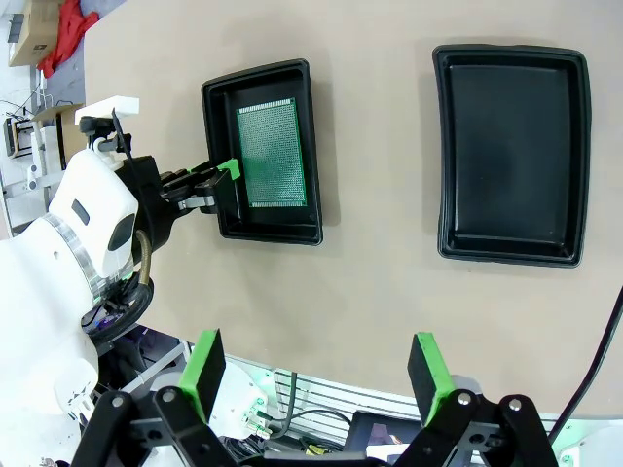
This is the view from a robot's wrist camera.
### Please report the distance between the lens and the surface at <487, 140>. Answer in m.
around 0.281 m

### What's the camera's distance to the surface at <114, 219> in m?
around 0.204 m

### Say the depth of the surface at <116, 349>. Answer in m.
around 2.121 m

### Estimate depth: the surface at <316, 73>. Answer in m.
around 0.333 m

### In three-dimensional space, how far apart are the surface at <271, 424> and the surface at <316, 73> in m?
around 0.723 m

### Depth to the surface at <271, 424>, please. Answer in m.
around 0.728 m

